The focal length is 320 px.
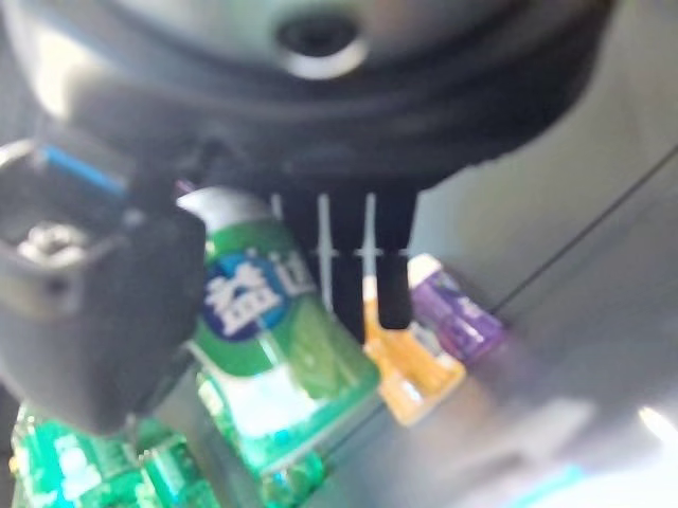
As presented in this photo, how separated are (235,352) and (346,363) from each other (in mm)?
27

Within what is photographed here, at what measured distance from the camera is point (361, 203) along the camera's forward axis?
0.313 ft

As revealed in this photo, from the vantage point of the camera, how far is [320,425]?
0.08 meters

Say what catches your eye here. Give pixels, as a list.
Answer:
- orange bottle (409, 373)
- purple pack (457, 313)
- jar (278, 356)

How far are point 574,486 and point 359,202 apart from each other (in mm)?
76

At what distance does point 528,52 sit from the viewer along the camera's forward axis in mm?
49

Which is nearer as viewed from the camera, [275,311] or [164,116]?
[164,116]

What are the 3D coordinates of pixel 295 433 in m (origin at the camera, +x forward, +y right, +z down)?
(0.077, -0.010, 0.041)

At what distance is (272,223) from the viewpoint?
0.288 ft

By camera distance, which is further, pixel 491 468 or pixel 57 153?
pixel 491 468

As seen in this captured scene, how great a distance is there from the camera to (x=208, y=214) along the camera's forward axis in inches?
3.17

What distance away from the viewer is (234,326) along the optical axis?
0.08m

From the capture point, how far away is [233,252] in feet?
0.26

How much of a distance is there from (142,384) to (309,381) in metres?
0.04

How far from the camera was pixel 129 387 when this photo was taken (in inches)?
2.63

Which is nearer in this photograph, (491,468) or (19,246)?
(19,246)

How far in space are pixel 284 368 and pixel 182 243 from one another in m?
0.04

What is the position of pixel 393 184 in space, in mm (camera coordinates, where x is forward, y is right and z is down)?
(84, 15, -21)
